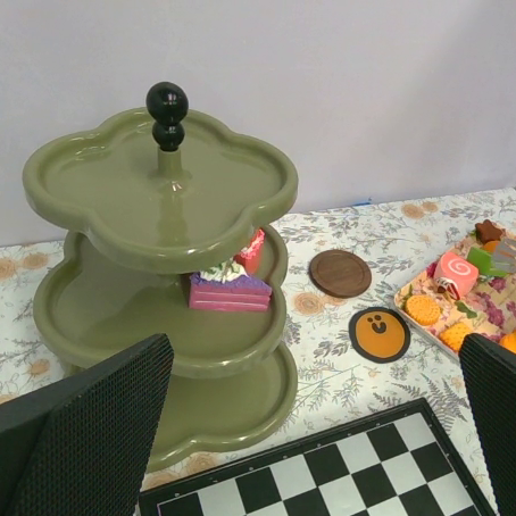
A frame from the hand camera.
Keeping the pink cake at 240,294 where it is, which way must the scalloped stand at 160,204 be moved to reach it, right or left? right
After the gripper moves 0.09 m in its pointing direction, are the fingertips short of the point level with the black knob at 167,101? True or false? True
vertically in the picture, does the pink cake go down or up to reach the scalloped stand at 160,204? up
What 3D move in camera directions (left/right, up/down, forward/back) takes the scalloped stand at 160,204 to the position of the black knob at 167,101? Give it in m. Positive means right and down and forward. [0.013, -0.067, -0.026]
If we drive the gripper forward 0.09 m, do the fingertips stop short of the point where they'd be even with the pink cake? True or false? True
